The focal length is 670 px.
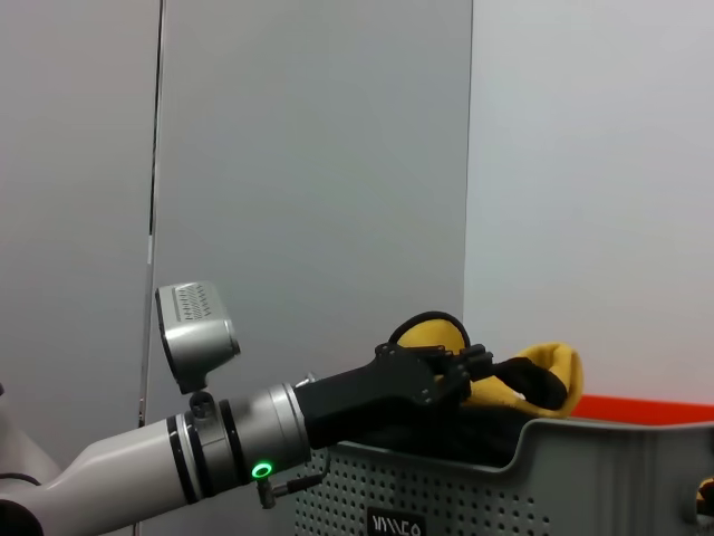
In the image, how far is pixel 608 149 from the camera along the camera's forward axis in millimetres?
743

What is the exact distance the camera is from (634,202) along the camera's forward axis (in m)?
0.71

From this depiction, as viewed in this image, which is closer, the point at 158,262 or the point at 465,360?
the point at 465,360

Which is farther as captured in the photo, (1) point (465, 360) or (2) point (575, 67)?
(2) point (575, 67)

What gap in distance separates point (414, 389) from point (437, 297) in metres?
0.45

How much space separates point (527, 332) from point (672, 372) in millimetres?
193

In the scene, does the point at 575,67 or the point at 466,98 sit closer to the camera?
the point at 575,67

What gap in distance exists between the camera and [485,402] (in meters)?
0.54

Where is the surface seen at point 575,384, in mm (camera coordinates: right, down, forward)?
(168, 91, 543)

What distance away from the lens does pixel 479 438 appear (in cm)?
48.9

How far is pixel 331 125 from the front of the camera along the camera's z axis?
832 millimetres

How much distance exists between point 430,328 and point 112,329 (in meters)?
0.34

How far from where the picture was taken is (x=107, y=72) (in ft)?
2.36

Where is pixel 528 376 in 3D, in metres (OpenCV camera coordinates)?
(0.129, 0.083, 0.535)

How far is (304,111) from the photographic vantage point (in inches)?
32.10

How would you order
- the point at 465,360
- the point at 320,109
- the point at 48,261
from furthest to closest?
the point at 320,109 > the point at 48,261 > the point at 465,360

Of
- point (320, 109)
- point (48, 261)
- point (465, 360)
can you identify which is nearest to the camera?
point (465, 360)

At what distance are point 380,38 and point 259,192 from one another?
26.3cm

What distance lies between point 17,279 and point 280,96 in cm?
34.9

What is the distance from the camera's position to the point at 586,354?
732 millimetres

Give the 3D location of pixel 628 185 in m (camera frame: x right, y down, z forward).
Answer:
(0.277, -0.090, 0.715)

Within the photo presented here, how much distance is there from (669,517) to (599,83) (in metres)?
0.50

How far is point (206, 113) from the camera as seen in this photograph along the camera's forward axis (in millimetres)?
762
